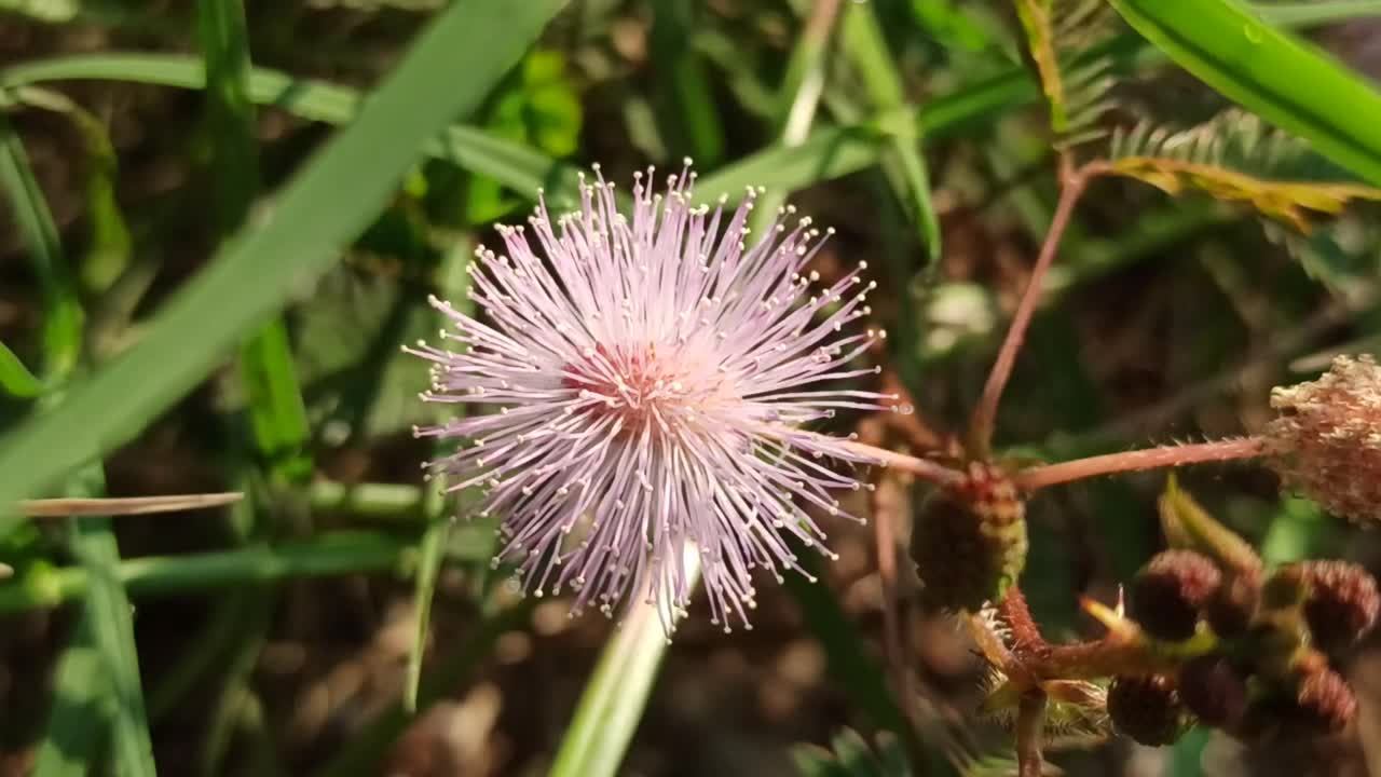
Could you estimate how far the prickly seed pod near (971, 541) is from the camera?

That's 7.8 centimetres.

What is the longest measurement of the spiny stem near (1024, 314)?

I'd put the spiny stem near (1024, 314) at 1.4 centimetres.

Checking: how far is the spiny stem near (1024, 314) from my camera right now?

About 8.3 centimetres from the camera.

